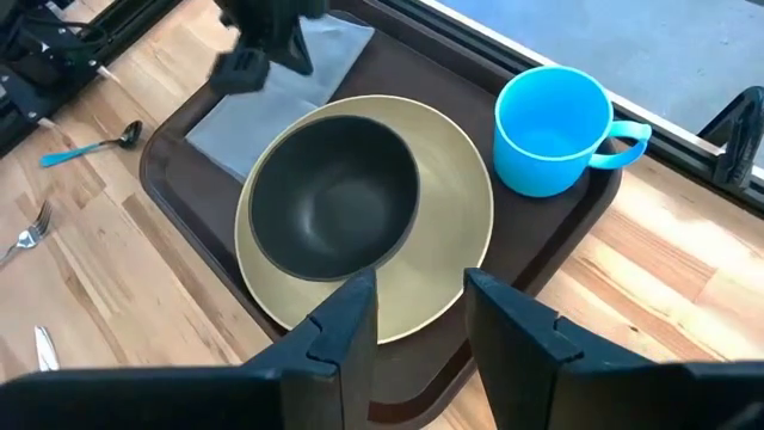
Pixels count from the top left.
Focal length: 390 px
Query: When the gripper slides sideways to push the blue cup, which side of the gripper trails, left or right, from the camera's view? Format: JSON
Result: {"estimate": "left"}
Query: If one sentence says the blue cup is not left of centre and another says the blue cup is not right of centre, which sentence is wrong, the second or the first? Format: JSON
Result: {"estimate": "the second"}
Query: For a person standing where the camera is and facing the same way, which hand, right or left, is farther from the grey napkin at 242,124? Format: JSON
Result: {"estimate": "right"}
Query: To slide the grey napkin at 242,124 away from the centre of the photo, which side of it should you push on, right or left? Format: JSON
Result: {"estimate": "right"}
